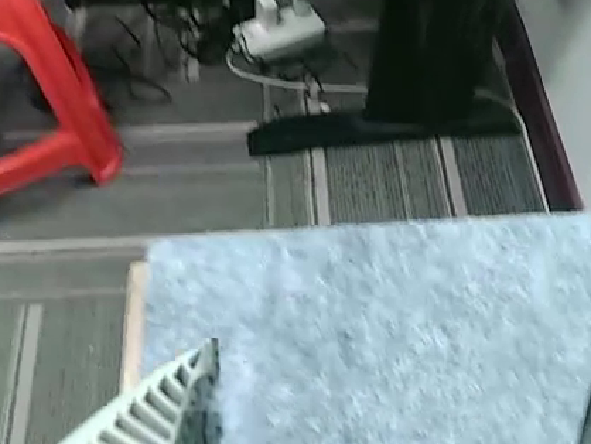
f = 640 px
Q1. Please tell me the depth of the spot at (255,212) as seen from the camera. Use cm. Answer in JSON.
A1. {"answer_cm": 104.9}

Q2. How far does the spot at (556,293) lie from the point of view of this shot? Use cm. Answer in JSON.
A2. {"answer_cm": 20.8}

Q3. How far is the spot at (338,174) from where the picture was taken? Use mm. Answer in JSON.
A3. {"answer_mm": 1082}

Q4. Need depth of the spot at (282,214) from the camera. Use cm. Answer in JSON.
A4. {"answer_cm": 105.3}

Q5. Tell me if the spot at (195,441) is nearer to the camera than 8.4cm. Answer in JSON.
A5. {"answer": false}

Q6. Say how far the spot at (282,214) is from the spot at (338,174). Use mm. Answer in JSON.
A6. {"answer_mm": 119}

